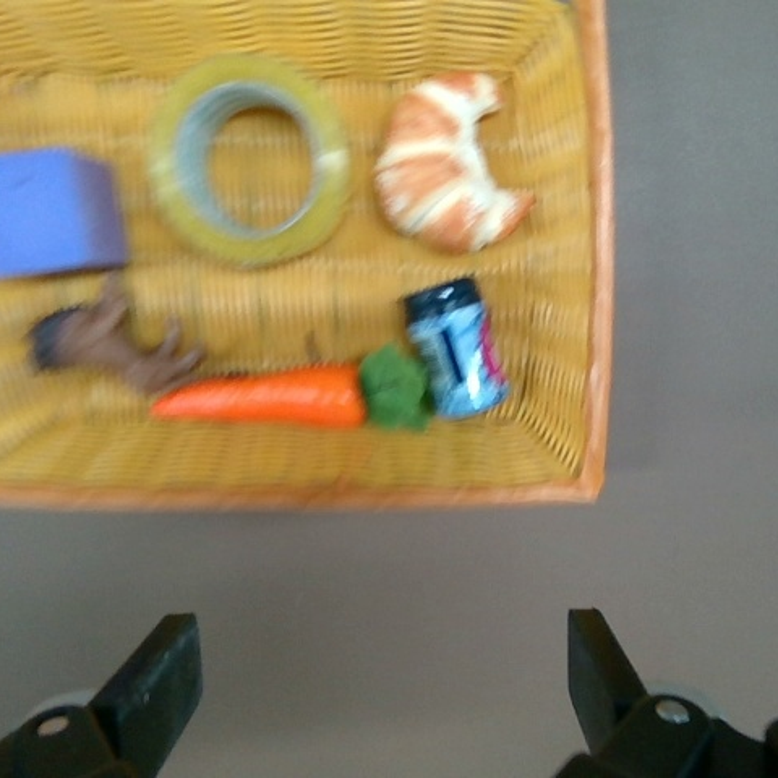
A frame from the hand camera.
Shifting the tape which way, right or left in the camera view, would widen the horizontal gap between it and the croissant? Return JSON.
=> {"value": "left"}
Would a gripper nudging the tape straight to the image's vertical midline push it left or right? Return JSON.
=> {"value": "right"}
